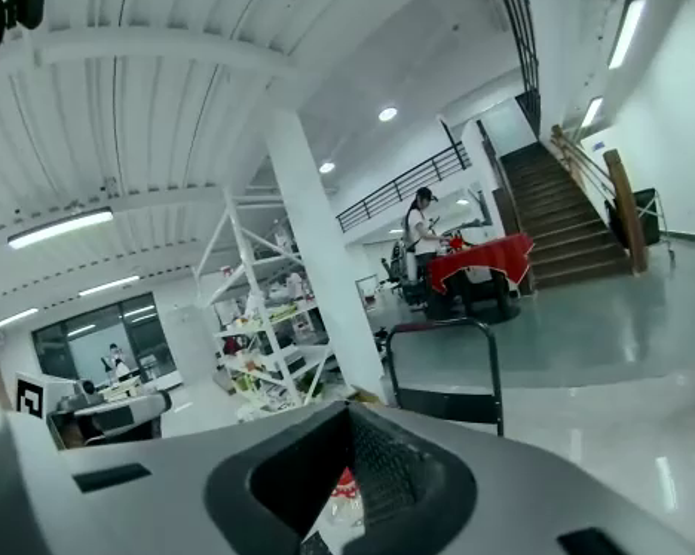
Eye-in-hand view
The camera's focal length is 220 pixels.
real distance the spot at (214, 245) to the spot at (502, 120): 27 feet
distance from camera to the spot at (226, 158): 7 feet
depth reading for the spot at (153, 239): 11 feet
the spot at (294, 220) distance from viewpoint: 5 feet
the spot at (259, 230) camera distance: 6 feet
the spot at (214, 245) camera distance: 6 feet
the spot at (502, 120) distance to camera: 18 feet
